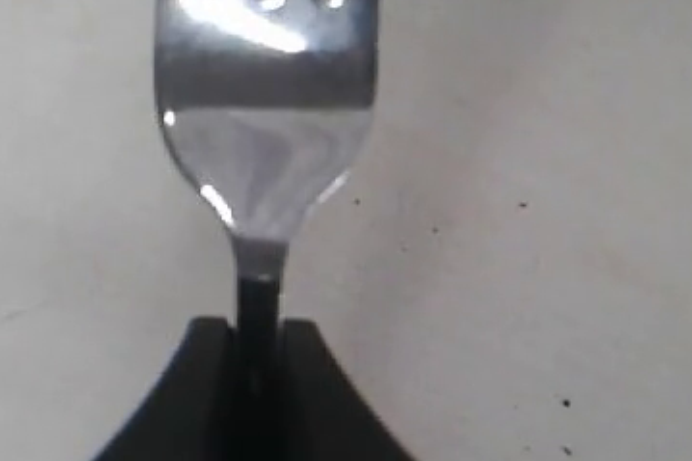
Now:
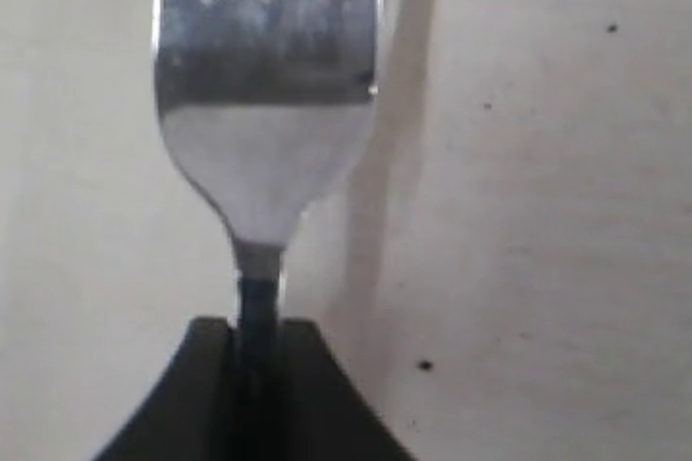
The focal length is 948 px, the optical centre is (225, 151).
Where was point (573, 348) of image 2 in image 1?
[451, 400]
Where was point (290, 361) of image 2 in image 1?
on the gripper
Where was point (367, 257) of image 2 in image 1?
[335, 311]
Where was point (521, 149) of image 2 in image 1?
[457, 265]
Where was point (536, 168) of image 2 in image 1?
[462, 280]
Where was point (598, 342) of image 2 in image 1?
[467, 399]
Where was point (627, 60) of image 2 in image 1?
[536, 228]
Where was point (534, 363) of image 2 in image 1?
[424, 404]
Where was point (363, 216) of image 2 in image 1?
[341, 283]
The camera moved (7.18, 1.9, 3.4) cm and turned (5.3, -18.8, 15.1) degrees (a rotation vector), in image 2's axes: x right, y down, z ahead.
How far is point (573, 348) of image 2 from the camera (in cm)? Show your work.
Match in image 1: (451, 400)
Lens distortion: small
Corrected for the turn = (451, 400) rotated by (-5.3, 18.8, -15.1) degrees = (918, 418)
Shift in x = 918 - 573 = 345 px
Pixels from centre = 918 - 225 = 693 px
Depth = (focal length * move right - pixels from centre * move ahead) / shift = (948 * 7.18 - 693 * 3.4) / 345 = (6806.64 - 2356.2) / 345 = 4450.44 / 345 = 12.9 cm
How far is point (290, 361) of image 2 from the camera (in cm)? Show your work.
Match in image 1: it moves with the camera, so can't triangulate
Estimated depth: about 10.2 cm
